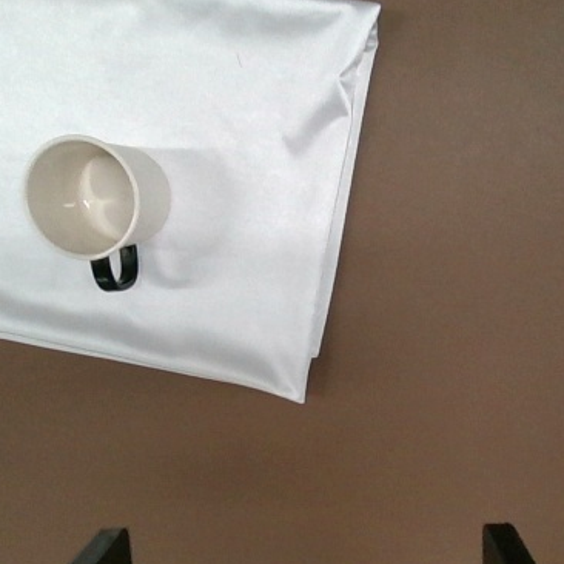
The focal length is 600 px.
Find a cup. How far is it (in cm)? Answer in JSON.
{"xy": [96, 194], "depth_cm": 54.0}
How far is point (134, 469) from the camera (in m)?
0.596
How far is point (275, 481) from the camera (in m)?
0.589
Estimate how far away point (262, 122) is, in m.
0.517
